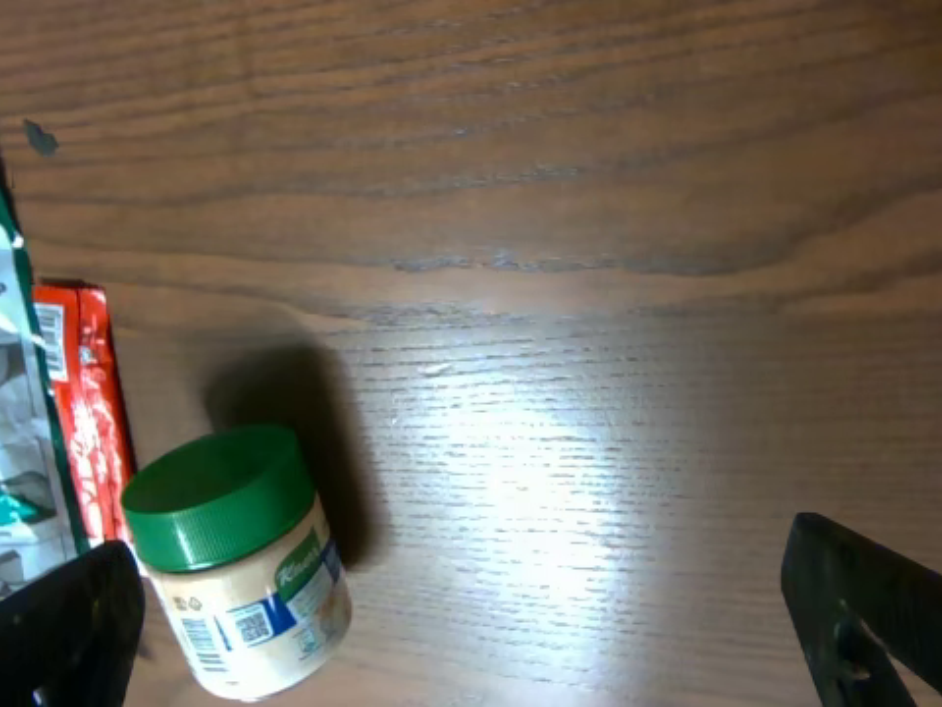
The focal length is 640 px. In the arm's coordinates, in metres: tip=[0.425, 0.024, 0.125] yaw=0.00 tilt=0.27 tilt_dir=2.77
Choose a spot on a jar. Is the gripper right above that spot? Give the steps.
Jar: at (236, 546)
Where the gripper would land: (545, 329)
Gap right in the picture ≈ -0.094 m
Gap up in the picture ≈ -0.069 m
Picture right, in the arm's axes = (cos(yaw), sin(yaw)) = (cos(0.00), sin(0.00)) = (1.000, 0.000)
Picture up, in the arm's axes = (-sin(yaw), cos(yaw)) = (0.000, 1.000)
Move = gap right × picture right + gap up × picture up = -0.094 × (1.000, 0.000) + (-0.069) × (0.000, 1.000) = (-0.094, -0.069) m
New position = tip + move = (0.425, 0.024) + (-0.094, -0.069) = (0.331, -0.045) m
Distance to move = √((-0.094)² + (-0.069)²) = 0.117 m
Lined up (within 0.02 m)? 0.117 ≥ 0.02, so no
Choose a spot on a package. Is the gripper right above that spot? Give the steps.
Package: at (73, 321)
Where the gripper would land: (545, 329)
Gap right in the picture ≈ -0.192 m
Gap up in the picture ≈ -0.011 m
Picture right, in the arm's axes = (cos(yaw), sin(yaw)) = (cos(0.00), sin(0.00)) = (1.000, 0.000)
Picture up, in the arm's axes = (-sin(yaw), cos(yaw)) = (0.000, 1.000)
Move = gap right × picture right + gap up × picture up = -0.192 × (1.000, 0.000) + (-0.011) × (0.000, 1.000) = (-0.192, -0.011) m
New position = tip + move = (0.425, 0.024) + (-0.192, -0.011) = (0.233, 0.013) m
Distance to move = √((-0.192)² + (-0.011)²) = 0.192 m
Lined up (within 0.02 m)? 0.192 ≥ 0.02, so no
